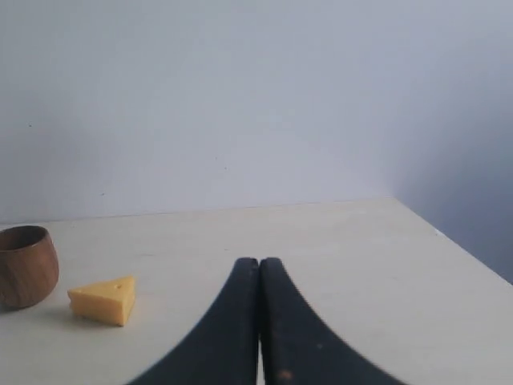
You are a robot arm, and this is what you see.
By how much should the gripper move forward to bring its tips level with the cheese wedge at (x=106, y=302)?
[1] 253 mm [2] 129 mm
[1]
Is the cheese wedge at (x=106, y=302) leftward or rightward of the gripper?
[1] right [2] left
[2]
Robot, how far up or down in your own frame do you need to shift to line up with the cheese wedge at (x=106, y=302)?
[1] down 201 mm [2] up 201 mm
[1]
